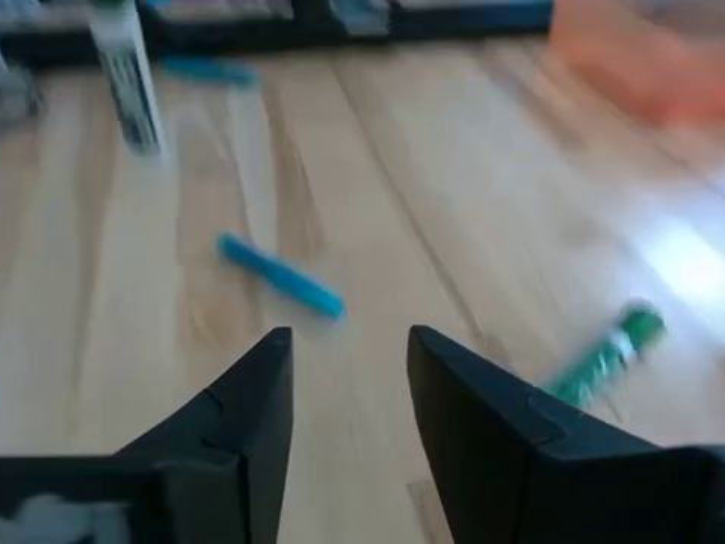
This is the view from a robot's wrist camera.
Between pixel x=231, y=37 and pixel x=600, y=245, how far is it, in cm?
About 35.7 cm.
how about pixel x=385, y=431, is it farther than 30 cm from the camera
No.
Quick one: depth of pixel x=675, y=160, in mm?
About 375 mm.
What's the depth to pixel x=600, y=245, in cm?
About 30.1 cm.
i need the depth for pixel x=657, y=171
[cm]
About 36.3 cm.
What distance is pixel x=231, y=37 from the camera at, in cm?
About 44.2 cm.
